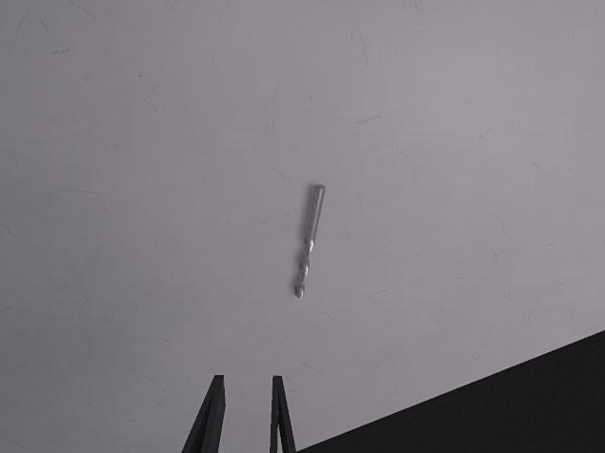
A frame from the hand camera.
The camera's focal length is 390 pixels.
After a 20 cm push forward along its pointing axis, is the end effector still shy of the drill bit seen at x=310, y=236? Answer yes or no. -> no
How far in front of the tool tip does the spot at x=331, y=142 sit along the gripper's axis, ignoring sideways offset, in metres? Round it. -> approximately 0.10 m
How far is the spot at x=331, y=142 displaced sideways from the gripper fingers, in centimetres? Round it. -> right: 3 cm
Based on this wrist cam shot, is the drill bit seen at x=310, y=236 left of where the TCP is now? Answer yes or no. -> no
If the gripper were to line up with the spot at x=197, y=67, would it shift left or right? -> left
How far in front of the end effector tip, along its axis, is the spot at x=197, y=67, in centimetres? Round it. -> approximately 10 cm
